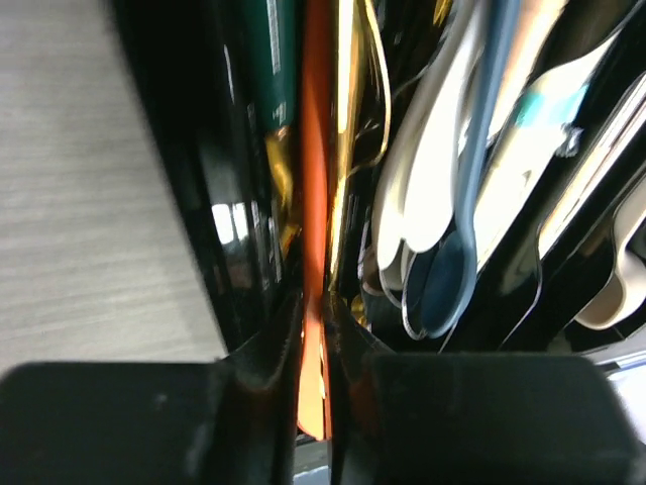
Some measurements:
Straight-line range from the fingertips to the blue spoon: 4.9 cm.
